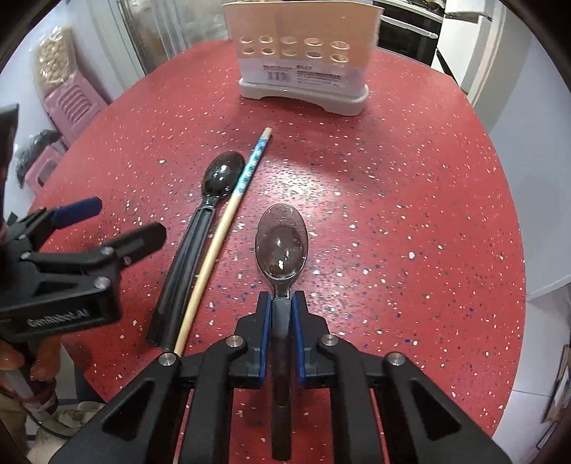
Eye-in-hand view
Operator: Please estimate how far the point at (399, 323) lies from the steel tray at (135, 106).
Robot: not found
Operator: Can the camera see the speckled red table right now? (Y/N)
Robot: Y
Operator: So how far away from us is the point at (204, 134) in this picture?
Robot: ~0.202m
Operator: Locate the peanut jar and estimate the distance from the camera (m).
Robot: not in view
